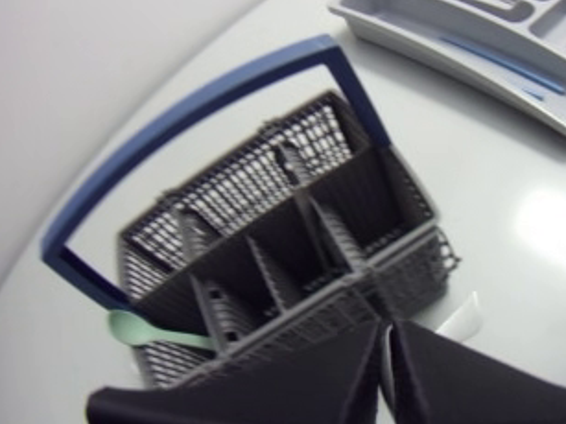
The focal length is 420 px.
How far is the mint-green utensil at <137, 323> from me, looking through this camera (cm)? A rough figure will do.
28 cm.

How far is the surface at <54, 410> from me, looking through this camera (cm)? A rough figure will do.
44 cm.

How far is the surface at <271, 146> from me, looking through this camera (cm)? A rough figure will do.
33 cm.

How far is the surface at <185, 266> from me, looking through this camera (cm)? A rough figure will do.
28 cm.

How far is the surface at <120, 321> from me, looking through this camera (cm)? A rough figure will do.
27 cm.

How far is the surface at <340, 303> from me, looking through this camera (cm)? A rough figure will do.
24 cm.

i need the depth for the surface at <421, 340>
Answer in cm. A rough figure will do.
8 cm.

